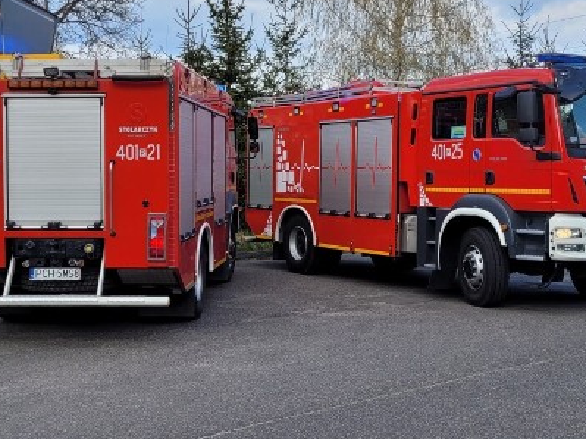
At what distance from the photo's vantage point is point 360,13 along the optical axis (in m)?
26.4

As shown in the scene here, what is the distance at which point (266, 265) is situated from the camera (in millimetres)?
17619

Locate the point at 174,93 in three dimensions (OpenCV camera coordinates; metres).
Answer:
(-1.18, -1.26, 9.54)

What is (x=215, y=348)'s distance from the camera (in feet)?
30.3

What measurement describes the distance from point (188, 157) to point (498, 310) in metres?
4.33

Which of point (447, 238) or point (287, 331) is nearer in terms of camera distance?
point (287, 331)

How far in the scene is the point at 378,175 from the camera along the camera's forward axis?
1383 centimetres

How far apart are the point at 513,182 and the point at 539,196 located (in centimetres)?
45

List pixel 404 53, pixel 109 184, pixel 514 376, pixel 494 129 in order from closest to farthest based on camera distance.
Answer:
pixel 514 376
pixel 109 184
pixel 494 129
pixel 404 53

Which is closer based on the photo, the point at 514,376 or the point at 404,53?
the point at 514,376

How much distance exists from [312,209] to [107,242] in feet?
21.2

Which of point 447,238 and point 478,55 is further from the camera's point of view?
point 478,55

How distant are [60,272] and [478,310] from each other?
5.16 m

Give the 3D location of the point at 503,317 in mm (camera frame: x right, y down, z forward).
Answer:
(2452, 1147, 11207)

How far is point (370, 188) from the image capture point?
1400 centimetres

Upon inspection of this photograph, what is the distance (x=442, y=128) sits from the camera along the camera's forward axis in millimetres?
12660

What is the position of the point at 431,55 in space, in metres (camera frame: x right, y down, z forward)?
(3.75, -4.47, 26.04)

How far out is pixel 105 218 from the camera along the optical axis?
947cm

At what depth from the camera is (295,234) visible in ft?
53.0

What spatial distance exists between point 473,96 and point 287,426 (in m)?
6.84

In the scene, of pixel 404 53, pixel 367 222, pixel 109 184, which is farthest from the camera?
pixel 404 53

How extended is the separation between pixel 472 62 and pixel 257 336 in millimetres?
18003

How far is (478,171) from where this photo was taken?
39.5 ft
